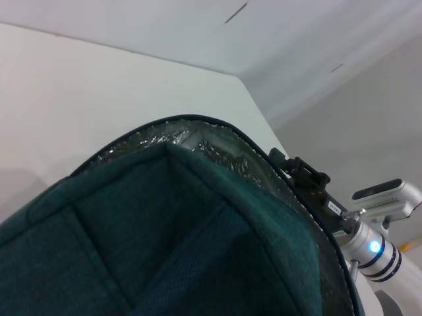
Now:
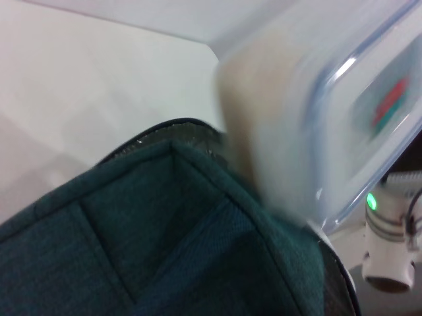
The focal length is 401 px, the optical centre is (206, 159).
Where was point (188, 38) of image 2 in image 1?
[220, 71]
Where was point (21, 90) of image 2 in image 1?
[78, 116]
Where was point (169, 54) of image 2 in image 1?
[203, 85]
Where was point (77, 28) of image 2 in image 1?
[124, 63]
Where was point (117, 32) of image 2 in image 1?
[157, 66]
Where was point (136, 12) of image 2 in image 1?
[174, 48]
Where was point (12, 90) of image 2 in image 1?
[72, 116]
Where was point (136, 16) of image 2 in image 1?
[174, 52]
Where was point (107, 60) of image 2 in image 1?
[149, 91]
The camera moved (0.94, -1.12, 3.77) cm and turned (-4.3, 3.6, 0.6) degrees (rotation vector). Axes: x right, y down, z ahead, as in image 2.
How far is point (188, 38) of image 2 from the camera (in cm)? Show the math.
In image 1: (220, 71)
Lens distortion: small
Without the rotation = (220, 71) rotated by (4.3, -3.6, -0.6) degrees = (194, 39)
Shift in x = 194 - 188 = 6 px, too small to triangulate
Depth ≈ 74.4 cm
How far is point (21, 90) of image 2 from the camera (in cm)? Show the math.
In image 1: (78, 116)
Lens distortion: small
Without the rotation = (78, 116) rotated by (4.3, -3.6, -0.6) degrees = (47, 85)
Shift in x = 47 - 21 = 26 px
Pixels from centre = 47 - 206 = -159 px
Depth = (focal length · move right - pixels from centre · move ahead) / shift = (401 · 0.94 - (-159) · 3.77) / 26 = (376.94 - (-599.43)) / 26 = 976.37 / 26 = 37.6 cm
